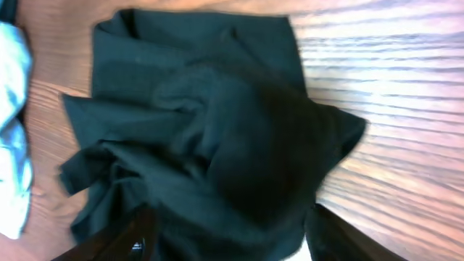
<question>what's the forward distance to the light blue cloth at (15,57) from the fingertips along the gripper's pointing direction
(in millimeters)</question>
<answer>Something like 248 mm.</answer>
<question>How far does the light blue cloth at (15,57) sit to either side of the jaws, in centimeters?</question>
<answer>Just about 28.7 cm to the left.</answer>
